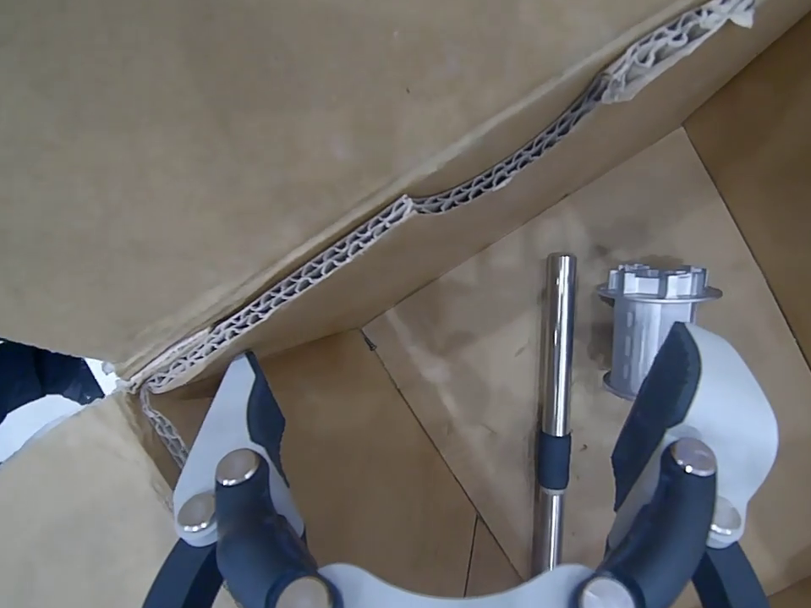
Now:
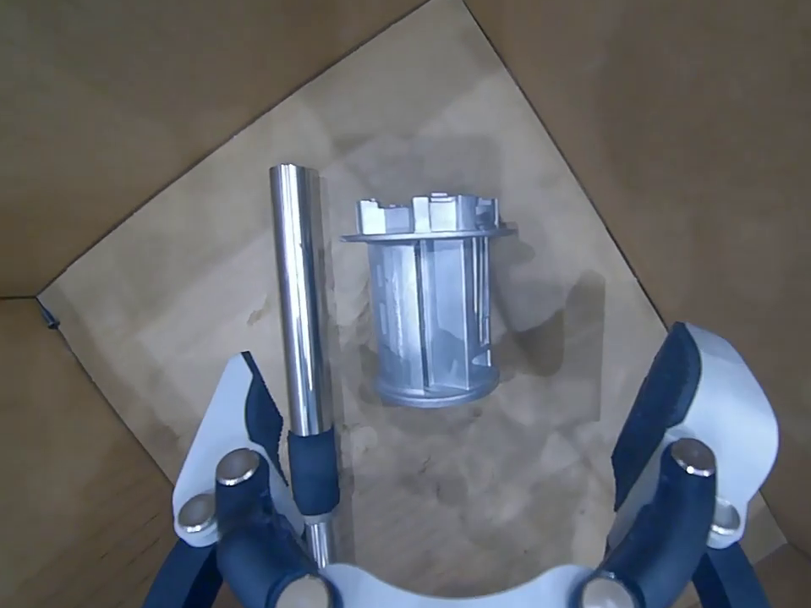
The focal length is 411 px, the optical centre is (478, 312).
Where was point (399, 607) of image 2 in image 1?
on the gripper
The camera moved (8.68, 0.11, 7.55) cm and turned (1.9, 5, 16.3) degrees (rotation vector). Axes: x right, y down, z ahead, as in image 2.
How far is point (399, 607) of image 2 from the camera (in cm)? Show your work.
In image 1: it moves with the camera, so can't triangulate
Estimated depth ≈ 6.1 cm
